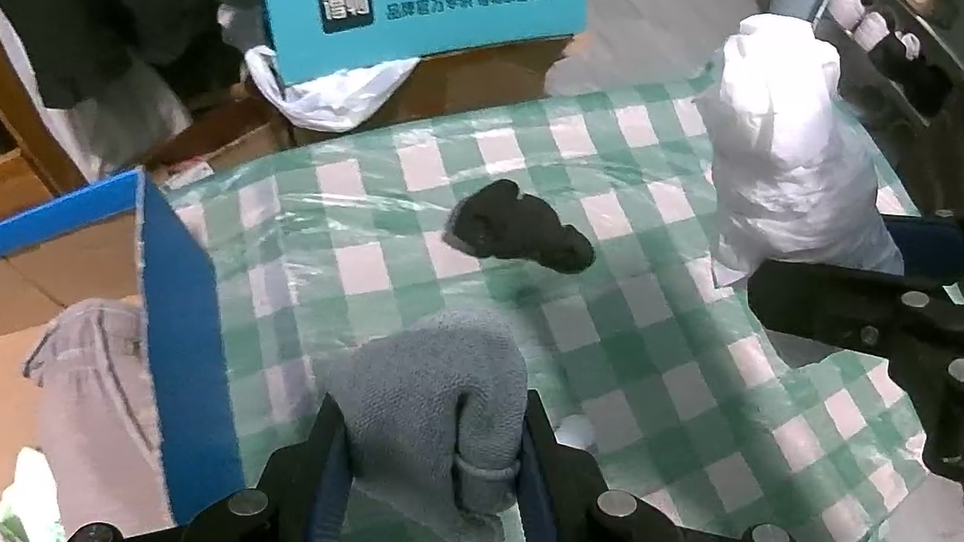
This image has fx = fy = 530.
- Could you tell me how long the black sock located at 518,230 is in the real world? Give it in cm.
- 8.8 centimetres
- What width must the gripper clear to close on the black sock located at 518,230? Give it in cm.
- 4.4 centimetres
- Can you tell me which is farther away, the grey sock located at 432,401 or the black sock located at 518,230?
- the black sock
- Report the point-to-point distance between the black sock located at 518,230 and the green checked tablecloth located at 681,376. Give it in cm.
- 14.6 centimetres
